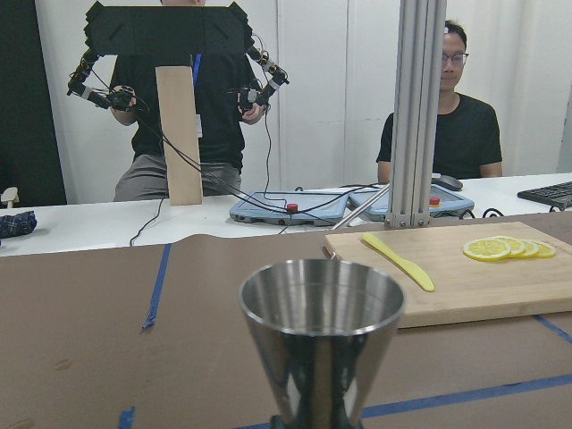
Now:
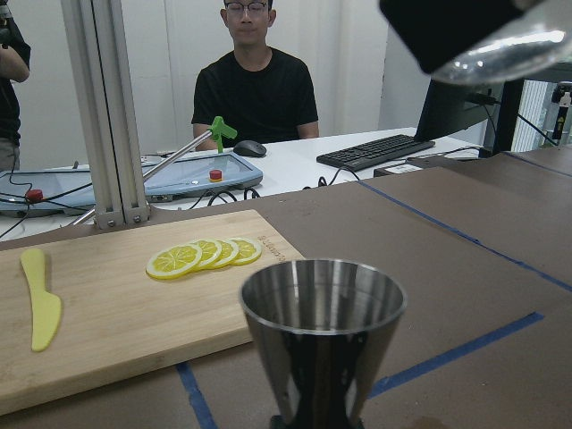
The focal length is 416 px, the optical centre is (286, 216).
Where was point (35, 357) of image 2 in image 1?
[430, 294]
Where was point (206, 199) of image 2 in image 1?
hidden
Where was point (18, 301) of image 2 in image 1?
[385, 263]
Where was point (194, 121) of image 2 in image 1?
[379, 160]
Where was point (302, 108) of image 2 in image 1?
[487, 149]
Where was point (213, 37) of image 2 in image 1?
[385, 86]
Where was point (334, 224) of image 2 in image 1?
out of view
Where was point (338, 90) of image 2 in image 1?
[509, 134]
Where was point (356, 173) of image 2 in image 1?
[565, 209]
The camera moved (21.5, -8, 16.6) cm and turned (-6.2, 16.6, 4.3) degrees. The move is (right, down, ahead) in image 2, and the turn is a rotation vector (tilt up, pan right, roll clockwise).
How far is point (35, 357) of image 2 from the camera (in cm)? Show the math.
Same point in image 1: (430, 294)
Lens distortion: small
With the camera's turn undone = (430, 294) rotated by (6.2, -16.6, -4.3) degrees = (307, 239)
Shift in x = 307 - 35 = 272 px
Pixels from centre = 307 - 286 = 21 px
Depth = (focal length * move right - pixels from centre * move ahead) / shift = (416 * 21.5 - 21 * 16.6) / 272 = (8944 - 348.6) / 272 = 8595.4 / 272 = 31.6 cm
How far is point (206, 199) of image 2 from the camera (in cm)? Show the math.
Same point in image 1: hidden, so can't triangulate
Depth by eye: about 93.7 cm
